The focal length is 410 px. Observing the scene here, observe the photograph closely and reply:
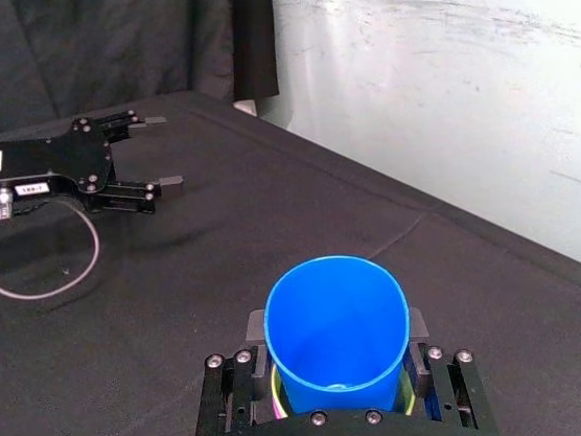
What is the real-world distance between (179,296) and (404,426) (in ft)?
0.896

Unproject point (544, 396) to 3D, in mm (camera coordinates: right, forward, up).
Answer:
(171, 266, -120)

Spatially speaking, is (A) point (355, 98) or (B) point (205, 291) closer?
(B) point (205, 291)

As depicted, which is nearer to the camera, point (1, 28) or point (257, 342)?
point (257, 342)

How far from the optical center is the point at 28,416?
0.274 metres

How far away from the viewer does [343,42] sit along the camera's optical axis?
0.839m

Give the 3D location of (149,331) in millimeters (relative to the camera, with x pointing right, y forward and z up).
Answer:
(-110, 327, -89)

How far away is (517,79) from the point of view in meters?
0.596

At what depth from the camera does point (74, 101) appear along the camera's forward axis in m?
0.713

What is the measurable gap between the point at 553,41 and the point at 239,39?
1.939 feet

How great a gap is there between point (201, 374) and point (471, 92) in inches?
23.80

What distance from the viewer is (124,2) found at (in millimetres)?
686

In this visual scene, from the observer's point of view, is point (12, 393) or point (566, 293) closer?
point (12, 393)

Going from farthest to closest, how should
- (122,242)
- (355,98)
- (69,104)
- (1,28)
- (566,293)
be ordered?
1. (355,98)
2. (69,104)
3. (1,28)
4. (122,242)
5. (566,293)

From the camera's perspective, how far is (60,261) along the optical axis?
1.311 ft

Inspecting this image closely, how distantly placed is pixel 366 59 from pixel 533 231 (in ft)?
1.468

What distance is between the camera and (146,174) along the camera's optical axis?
54.2 centimetres

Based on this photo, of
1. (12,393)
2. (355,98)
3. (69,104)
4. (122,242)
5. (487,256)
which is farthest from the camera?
(355,98)

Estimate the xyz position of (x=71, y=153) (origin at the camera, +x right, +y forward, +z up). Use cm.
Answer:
(-17.5, 33.5, 5.2)

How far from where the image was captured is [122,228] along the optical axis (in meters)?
0.443

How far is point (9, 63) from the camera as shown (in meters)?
0.632

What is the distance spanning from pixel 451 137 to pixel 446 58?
136mm

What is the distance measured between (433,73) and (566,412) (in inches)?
23.20
